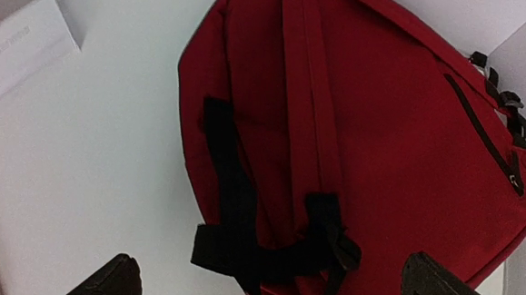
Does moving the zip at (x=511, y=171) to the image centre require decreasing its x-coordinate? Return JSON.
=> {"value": "yes"}
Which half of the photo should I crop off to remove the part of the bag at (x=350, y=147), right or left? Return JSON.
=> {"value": "right"}
